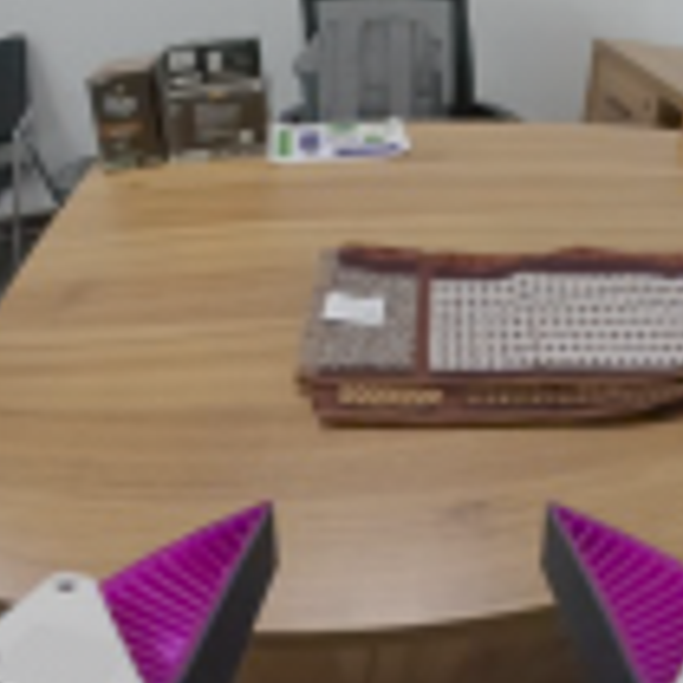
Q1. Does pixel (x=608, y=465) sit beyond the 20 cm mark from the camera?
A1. yes

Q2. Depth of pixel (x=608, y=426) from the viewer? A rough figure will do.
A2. It's 39 cm away.

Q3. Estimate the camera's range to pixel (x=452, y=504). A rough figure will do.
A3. Around 35 cm.

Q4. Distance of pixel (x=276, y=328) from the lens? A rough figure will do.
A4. Pixel (x=276, y=328) sits about 49 cm away.

